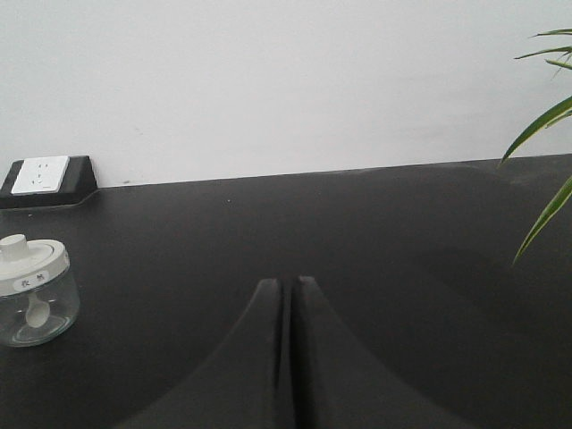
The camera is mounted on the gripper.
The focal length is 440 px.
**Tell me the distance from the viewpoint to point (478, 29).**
roughly 77.6 cm

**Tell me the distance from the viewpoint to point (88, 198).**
roughly 82.4 cm

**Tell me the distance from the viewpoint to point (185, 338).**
roughly 41.4 cm

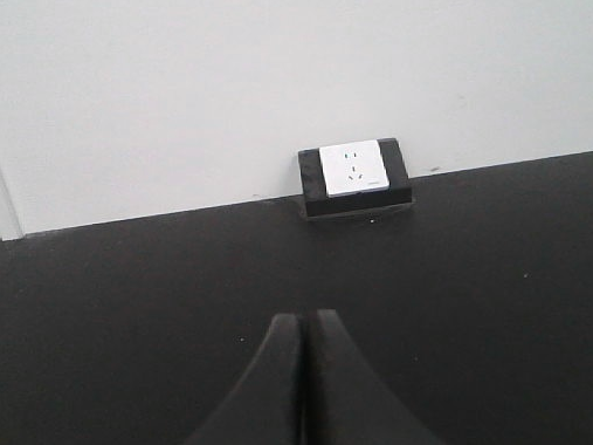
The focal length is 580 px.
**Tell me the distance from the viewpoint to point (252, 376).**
roughly 9.1 cm

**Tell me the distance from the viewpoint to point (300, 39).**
roughly 75.9 cm

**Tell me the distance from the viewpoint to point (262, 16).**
roughly 74.4 cm

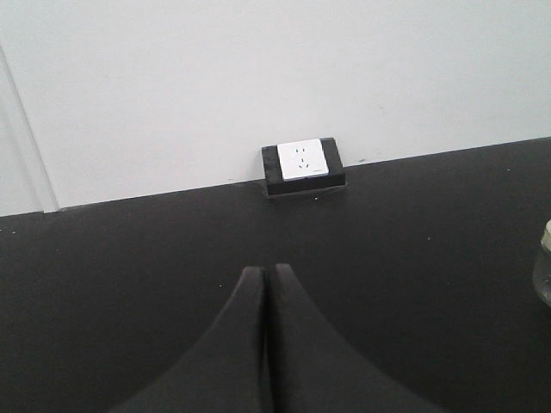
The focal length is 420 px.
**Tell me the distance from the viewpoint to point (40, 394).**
roughly 41.1 cm

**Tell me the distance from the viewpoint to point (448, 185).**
roughly 72.0 cm

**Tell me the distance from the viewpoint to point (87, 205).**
roughly 83.8 cm

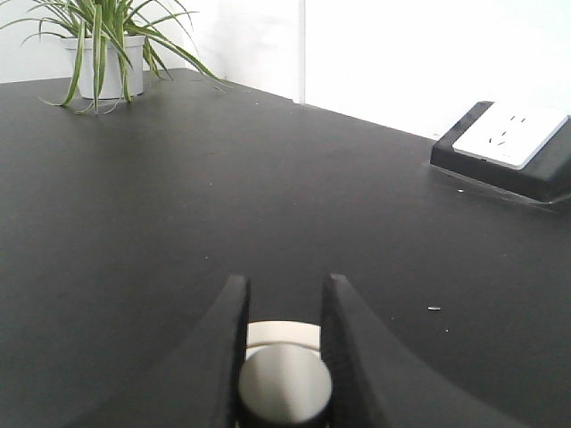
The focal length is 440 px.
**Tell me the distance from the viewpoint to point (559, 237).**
roughly 36.4 cm

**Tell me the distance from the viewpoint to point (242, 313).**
roughly 9.9 cm

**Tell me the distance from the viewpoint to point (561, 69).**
roughly 47.1 cm

